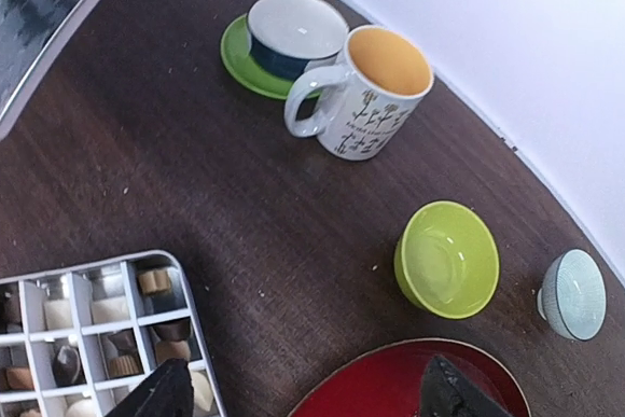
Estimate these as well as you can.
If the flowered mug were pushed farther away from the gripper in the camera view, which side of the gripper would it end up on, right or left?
right

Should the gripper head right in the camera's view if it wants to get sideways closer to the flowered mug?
yes

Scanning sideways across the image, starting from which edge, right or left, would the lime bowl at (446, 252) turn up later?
left

